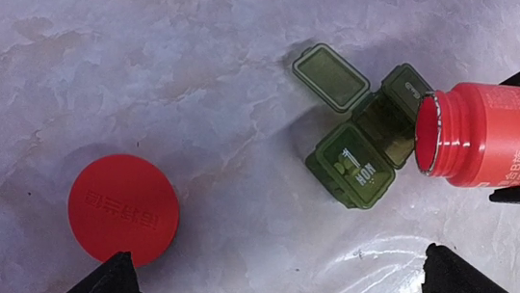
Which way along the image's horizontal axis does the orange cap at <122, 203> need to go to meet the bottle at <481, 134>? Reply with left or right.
Right

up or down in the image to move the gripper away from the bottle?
Down

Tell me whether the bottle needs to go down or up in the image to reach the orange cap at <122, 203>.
Down

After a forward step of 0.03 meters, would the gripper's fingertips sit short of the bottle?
Yes

